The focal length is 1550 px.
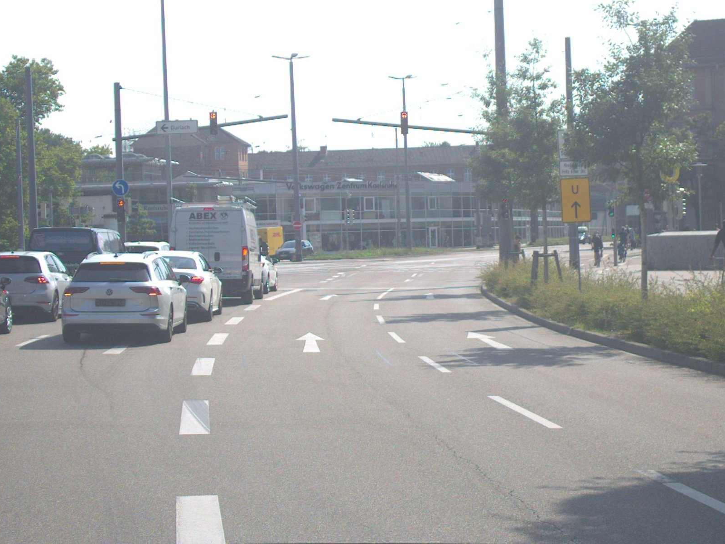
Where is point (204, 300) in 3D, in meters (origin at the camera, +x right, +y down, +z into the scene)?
(-3.14, 0.56, 30.73)

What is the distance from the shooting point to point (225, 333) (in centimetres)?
2696

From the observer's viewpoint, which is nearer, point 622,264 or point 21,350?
point 21,350

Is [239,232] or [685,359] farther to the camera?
[239,232]

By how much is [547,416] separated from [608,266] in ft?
68.0

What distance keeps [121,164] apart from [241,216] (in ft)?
56.5

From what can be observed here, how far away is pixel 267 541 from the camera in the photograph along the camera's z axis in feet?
26.7

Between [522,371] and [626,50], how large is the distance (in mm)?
8197

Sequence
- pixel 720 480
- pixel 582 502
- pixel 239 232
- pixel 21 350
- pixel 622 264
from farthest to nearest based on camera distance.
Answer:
pixel 239 232, pixel 622 264, pixel 21 350, pixel 720 480, pixel 582 502

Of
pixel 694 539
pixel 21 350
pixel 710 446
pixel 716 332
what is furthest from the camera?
pixel 21 350

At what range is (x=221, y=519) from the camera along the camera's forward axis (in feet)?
28.7

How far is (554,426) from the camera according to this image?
43.1 ft

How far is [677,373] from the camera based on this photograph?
18.5 m

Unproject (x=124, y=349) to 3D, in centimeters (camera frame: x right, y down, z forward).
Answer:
(-356, 115, 2328)

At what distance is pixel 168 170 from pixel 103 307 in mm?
31676

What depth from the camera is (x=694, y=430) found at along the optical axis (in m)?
12.9

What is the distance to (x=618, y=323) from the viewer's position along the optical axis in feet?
84.6

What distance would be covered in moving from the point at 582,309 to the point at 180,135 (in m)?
30.4

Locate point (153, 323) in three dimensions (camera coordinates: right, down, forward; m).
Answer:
(-3.28, 0.80, 24.37)

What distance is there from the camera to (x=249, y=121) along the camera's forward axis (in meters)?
55.8

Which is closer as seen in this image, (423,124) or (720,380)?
(720,380)

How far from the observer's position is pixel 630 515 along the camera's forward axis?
899cm

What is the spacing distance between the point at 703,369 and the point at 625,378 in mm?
1462
